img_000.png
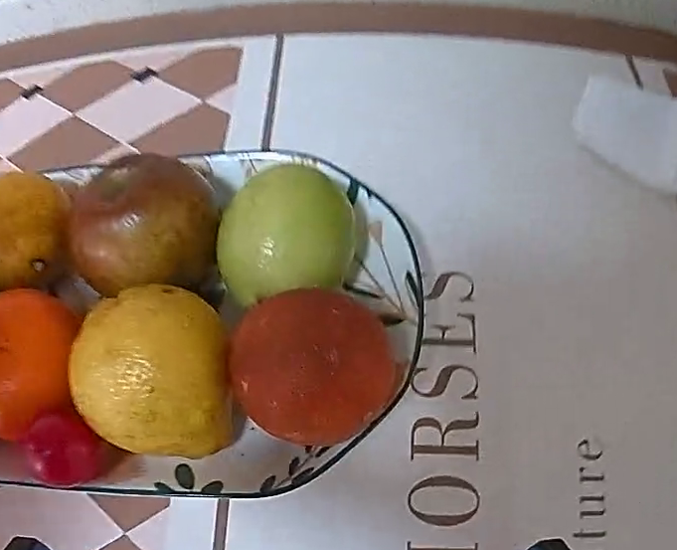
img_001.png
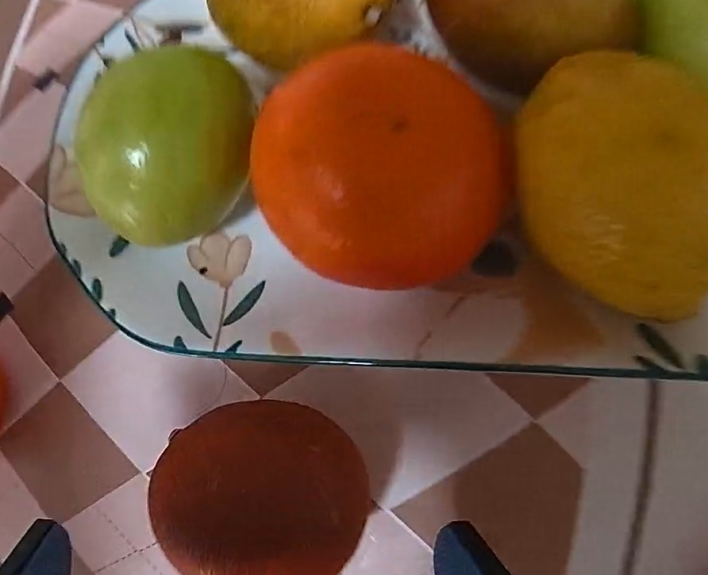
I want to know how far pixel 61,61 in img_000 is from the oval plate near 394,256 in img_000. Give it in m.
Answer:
0.287 m
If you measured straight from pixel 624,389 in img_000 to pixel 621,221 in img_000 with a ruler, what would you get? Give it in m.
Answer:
0.092 m
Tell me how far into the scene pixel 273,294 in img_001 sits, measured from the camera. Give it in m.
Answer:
0.140 m
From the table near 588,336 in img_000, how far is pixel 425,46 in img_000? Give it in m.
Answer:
0.204 m
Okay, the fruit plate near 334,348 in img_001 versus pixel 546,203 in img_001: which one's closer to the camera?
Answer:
pixel 546,203 in img_001
